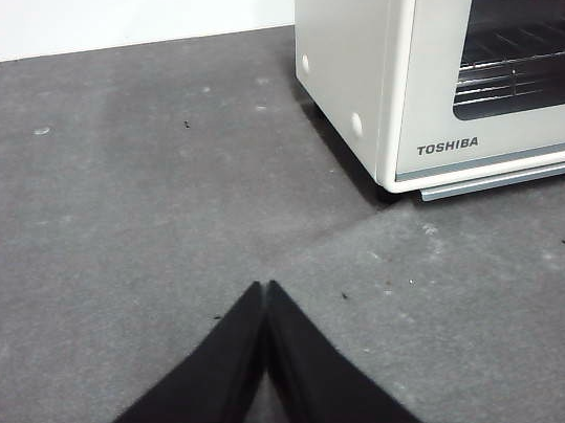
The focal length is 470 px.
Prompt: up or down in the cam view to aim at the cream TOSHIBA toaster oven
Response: up

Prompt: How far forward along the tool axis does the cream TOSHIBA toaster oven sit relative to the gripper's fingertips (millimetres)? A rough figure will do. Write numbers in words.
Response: one hundred sixty-one millimetres

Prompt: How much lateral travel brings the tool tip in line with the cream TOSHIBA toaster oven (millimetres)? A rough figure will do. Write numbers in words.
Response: ninety-five millimetres right

